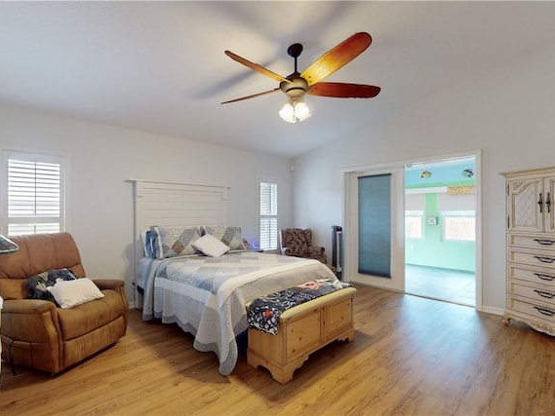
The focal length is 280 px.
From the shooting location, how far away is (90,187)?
3.52 metres

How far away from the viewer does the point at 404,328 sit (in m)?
3.17

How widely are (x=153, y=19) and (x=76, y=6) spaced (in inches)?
19.2

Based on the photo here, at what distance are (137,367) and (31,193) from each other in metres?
2.31

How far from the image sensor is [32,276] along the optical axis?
2681 millimetres

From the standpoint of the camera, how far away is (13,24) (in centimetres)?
203

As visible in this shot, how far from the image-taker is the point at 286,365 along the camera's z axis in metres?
2.16

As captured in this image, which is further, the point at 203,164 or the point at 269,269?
the point at 203,164

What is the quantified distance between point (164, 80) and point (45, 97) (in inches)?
49.6

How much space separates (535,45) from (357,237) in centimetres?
344

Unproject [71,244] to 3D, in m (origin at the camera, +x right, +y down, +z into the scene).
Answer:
(-2.23, 0.39, 3.08)

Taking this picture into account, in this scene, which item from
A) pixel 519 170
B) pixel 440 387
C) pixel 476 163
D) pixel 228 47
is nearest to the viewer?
pixel 440 387

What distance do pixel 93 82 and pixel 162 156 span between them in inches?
57.4

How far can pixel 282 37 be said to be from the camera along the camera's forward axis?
8.19 feet

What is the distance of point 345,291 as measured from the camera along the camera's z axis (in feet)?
9.07

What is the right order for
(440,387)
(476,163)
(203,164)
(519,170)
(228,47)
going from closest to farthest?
(440,387)
(228,47)
(519,170)
(476,163)
(203,164)

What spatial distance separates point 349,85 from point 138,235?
128 inches

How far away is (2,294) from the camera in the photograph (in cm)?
244

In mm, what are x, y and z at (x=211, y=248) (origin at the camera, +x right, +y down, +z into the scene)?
(-879, 543, 3756)

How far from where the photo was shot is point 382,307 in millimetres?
3890

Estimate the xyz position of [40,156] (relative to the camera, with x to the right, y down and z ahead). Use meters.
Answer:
(-2.68, -0.59, 3.21)

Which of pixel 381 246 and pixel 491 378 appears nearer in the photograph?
pixel 491 378
